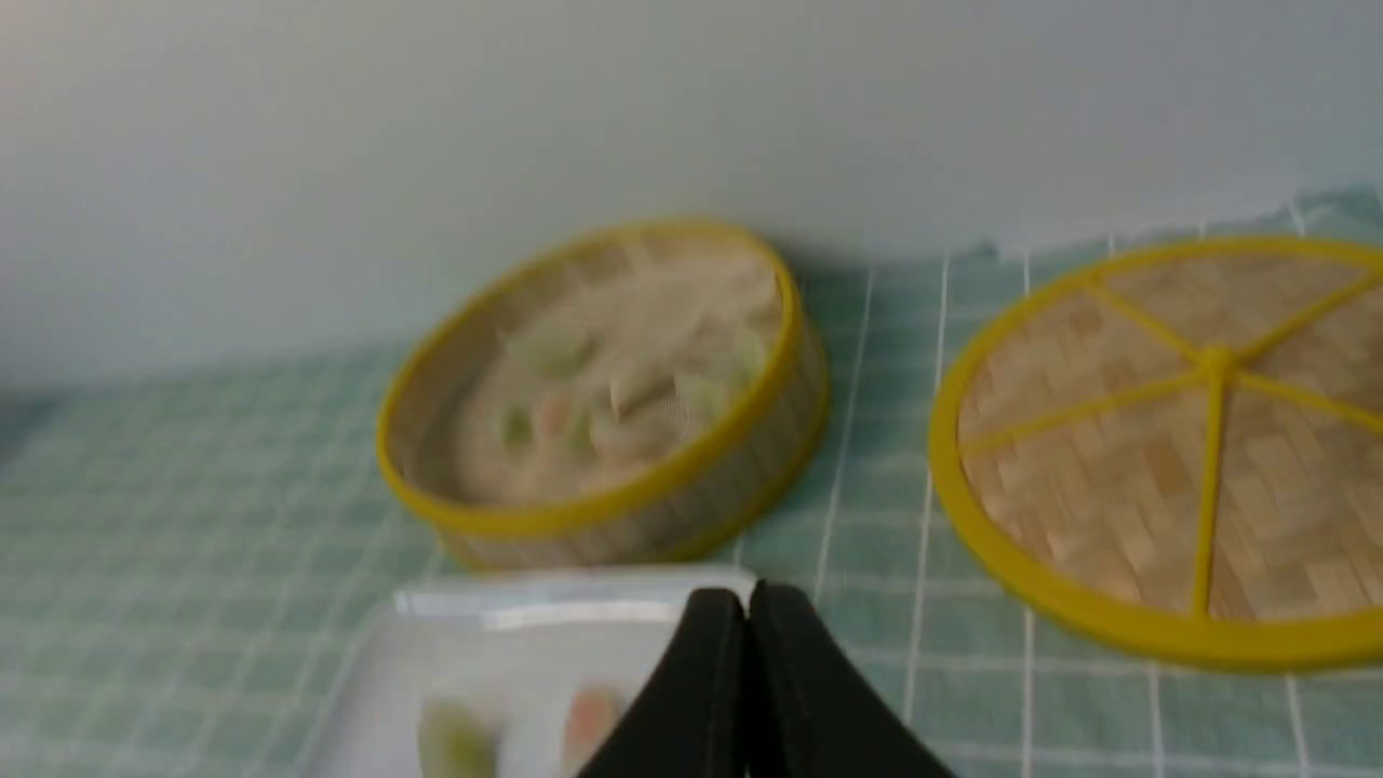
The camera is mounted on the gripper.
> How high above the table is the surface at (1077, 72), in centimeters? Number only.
9.7
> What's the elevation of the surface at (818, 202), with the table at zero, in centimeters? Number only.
4.8
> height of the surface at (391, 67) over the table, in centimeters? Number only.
20.2
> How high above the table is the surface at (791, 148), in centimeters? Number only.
9.0
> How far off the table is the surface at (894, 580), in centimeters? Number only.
0.0
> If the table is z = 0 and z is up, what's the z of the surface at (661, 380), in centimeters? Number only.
3.4
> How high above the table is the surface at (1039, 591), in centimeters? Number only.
1.5
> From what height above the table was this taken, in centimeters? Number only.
37.8
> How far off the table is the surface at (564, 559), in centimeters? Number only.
3.2
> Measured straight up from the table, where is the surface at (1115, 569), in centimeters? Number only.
1.9
